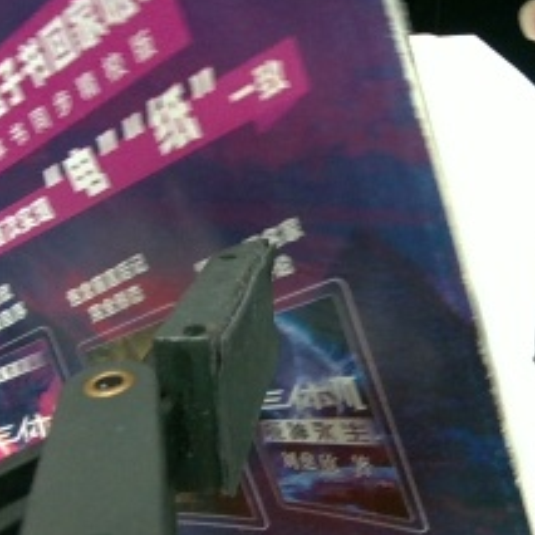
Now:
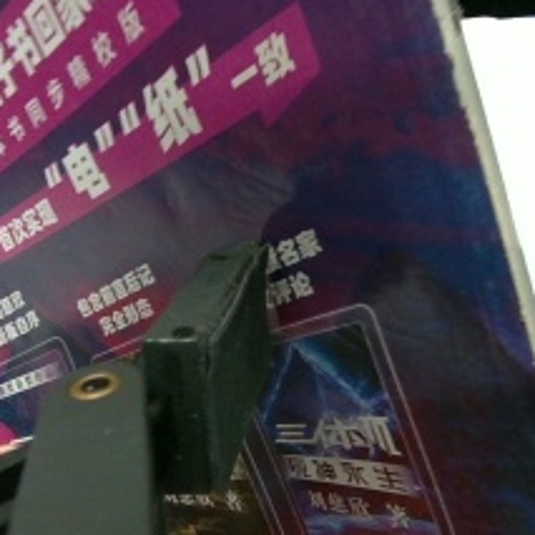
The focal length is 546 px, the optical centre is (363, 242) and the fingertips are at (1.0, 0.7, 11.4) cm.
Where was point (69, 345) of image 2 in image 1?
[55, 334]
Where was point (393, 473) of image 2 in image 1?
[358, 427]
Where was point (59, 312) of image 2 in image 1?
[47, 303]
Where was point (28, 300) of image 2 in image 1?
[16, 292]
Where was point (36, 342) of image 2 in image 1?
[21, 333]
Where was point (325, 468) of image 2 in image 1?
[298, 429]
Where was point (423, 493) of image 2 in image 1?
[383, 441]
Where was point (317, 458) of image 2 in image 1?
[292, 420]
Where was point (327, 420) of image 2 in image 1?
[301, 385]
